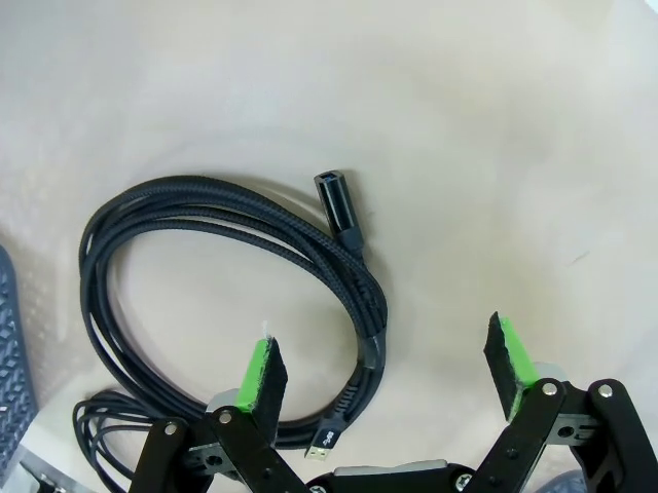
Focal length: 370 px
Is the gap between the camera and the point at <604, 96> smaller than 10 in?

yep

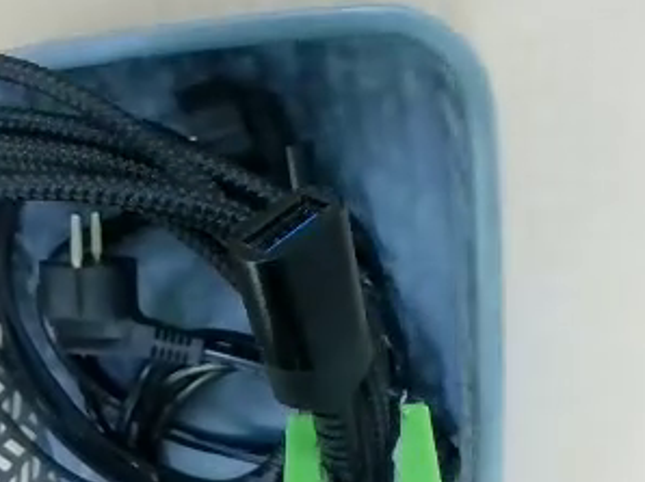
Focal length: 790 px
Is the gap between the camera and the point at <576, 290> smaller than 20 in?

yep

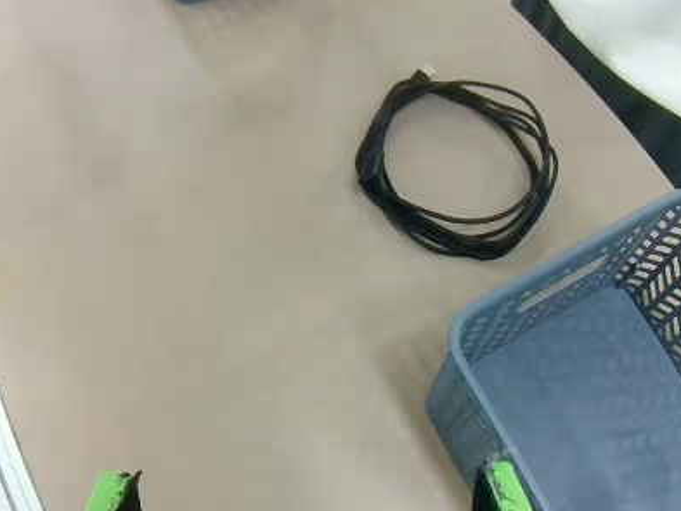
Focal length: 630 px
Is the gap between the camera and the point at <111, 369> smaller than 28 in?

yep

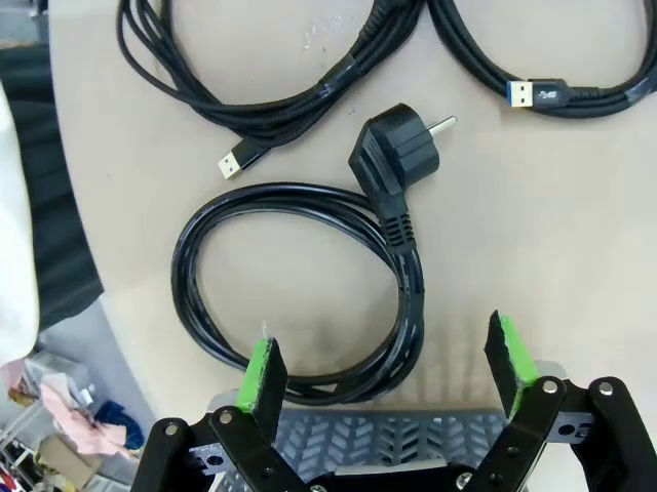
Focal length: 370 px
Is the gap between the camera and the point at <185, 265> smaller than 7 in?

nope

